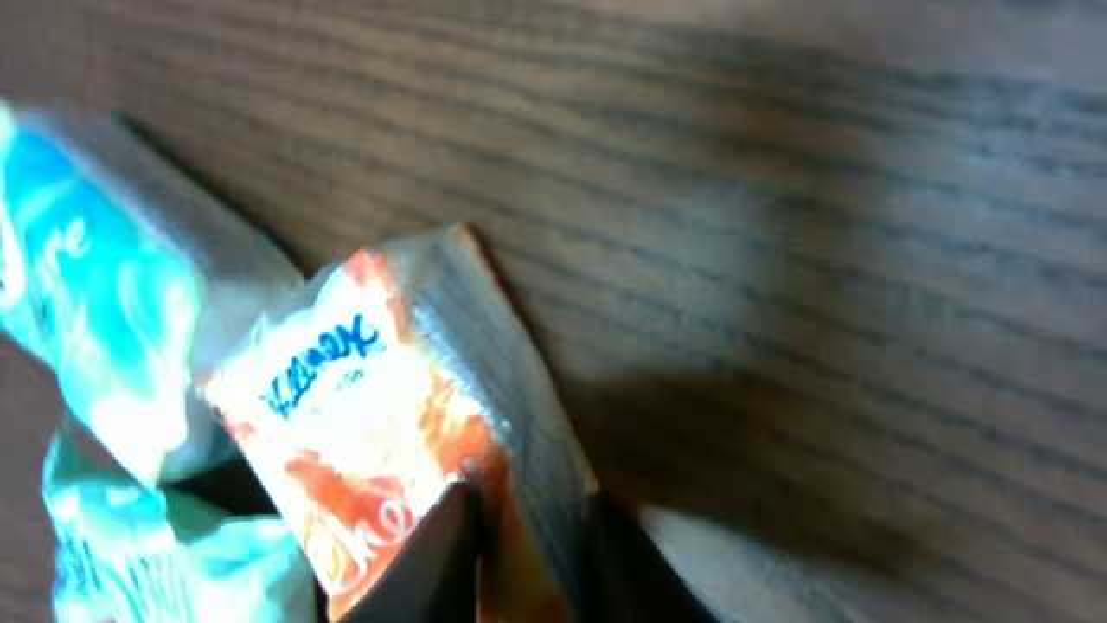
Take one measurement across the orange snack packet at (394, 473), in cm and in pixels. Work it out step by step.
Actual span ≈ 5.4 cm
Opposite edges: (293, 530), (550, 387)
Span in pixels = √((550 − 293)² + (530 − 387)²) = 294 px
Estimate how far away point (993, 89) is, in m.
0.073
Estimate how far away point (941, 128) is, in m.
0.076
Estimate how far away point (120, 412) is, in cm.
10.8
